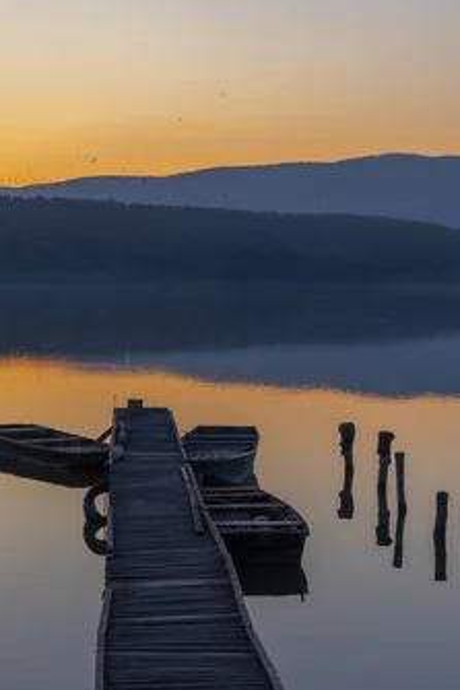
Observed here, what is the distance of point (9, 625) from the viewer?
764 inches

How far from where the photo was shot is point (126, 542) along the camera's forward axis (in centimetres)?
2103

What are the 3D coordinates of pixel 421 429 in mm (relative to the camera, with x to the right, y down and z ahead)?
(6513, 2880, 43862)

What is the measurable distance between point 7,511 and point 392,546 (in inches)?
346

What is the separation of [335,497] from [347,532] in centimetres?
413

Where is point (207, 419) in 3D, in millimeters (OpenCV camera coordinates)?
(-846, 2777, 48073)

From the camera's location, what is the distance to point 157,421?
36.7m

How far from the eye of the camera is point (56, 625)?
64.4 feet

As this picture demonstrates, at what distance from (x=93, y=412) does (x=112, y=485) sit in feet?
74.0

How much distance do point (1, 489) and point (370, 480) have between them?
9.78 metres

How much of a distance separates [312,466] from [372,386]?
874 inches

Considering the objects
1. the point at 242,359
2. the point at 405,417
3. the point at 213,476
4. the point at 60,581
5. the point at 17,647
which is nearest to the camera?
the point at 17,647

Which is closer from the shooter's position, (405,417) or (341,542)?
(341,542)

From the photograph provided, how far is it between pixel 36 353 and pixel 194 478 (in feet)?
160

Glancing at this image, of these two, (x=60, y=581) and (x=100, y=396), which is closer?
(x=60, y=581)

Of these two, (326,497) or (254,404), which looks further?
(254,404)

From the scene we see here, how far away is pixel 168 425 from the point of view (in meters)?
35.8

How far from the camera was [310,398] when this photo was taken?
53415mm

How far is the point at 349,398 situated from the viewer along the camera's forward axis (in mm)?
53549

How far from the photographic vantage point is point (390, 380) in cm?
6086

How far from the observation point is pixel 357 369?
217ft

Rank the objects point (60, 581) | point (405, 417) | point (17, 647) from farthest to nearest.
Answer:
point (405, 417) > point (60, 581) > point (17, 647)

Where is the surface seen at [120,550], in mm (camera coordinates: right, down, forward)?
(-1744, 3290, 20380)
